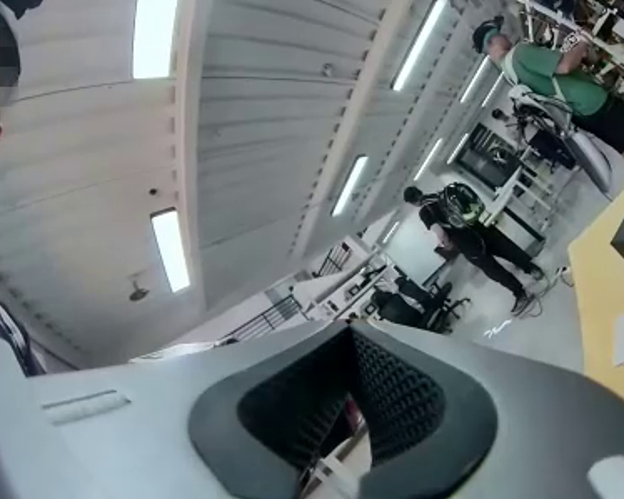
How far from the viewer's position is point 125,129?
1430 mm

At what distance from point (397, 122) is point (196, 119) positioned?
11.042ft

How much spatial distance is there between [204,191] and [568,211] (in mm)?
4174

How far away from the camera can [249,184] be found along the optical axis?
2705mm

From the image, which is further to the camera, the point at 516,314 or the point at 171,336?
the point at 171,336

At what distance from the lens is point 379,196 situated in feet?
16.069

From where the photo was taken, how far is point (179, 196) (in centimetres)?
210.6

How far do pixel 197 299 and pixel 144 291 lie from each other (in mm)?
1281

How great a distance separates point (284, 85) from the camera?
195.7 centimetres

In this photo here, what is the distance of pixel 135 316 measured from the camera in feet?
10.064

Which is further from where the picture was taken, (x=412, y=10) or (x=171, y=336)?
(x=171, y=336)

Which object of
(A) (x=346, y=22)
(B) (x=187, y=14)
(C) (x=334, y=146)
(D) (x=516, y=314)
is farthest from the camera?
(C) (x=334, y=146)

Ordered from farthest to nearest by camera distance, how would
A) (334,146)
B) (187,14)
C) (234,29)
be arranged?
1. (334,146)
2. (234,29)
3. (187,14)

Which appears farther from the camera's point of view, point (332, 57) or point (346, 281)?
point (346, 281)

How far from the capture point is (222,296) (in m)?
4.227

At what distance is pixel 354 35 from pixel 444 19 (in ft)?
6.010

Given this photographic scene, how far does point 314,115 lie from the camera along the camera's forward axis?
2.488m

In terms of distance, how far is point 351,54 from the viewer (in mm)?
2048

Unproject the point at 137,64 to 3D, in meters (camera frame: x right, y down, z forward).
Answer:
(-0.892, -0.834, 0.915)

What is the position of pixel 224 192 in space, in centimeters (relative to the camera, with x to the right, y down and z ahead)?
(-92.3, -56.4, 255.7)

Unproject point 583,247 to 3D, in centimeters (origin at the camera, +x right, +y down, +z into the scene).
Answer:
(72.0, 3.7, 46.0)

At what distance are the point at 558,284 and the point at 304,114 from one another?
293.7 centimetres

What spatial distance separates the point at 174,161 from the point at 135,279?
1502mm
